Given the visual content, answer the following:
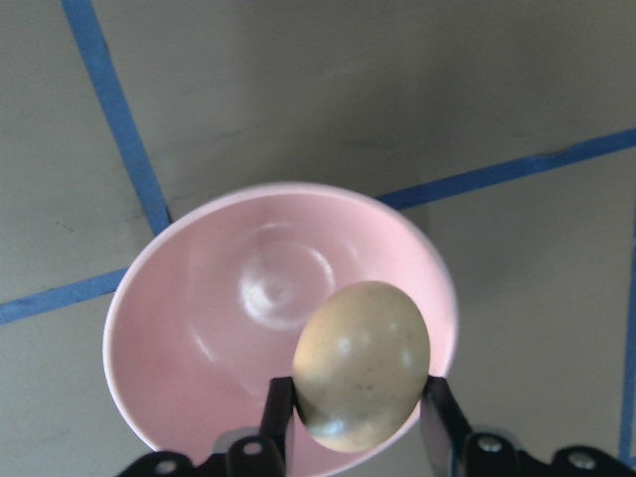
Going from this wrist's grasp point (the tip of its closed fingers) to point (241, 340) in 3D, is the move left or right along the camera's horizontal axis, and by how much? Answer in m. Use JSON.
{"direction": "left", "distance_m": 0.050}

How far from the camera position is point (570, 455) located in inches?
4.09

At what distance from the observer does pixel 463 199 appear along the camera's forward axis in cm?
22.5

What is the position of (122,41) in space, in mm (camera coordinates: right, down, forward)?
(-77, -76, 177)

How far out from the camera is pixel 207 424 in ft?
0.658

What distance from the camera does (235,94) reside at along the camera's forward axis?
191mm

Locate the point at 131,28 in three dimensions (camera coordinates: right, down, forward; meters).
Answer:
(-0.073, -0.080, 0.176)

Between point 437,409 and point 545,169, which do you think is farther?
point 545,169

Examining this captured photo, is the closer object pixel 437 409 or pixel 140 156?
pixel 437 409

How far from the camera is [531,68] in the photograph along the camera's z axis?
0.206 m

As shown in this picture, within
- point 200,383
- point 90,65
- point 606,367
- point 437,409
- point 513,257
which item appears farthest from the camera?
point 606,367

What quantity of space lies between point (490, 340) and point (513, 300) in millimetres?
27

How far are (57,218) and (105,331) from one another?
0.222 feet

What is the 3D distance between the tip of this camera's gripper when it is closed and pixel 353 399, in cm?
2.6

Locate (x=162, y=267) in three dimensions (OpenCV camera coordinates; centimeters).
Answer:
(-5.9, 1.1, 17.0)

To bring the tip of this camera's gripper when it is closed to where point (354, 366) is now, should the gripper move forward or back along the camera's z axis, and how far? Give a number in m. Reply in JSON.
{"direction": "back", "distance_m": 0.024}

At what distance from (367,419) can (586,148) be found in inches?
6.94

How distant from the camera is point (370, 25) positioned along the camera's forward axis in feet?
0.620

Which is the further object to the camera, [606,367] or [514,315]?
[606,367]

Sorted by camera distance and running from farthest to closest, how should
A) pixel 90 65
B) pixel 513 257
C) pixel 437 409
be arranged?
pixel 513 257, pixel 90 65, pixel 437 409

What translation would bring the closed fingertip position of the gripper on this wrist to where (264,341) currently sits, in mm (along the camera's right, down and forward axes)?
(-40, -8, 64)

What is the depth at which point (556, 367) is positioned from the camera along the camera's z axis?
276 mm

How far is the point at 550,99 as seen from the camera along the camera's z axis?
0.700ft

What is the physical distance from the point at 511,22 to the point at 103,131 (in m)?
0.178

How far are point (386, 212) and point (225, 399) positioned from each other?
0.387ft

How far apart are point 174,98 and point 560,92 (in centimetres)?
17.3

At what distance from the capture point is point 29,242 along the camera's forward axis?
0.654 feet
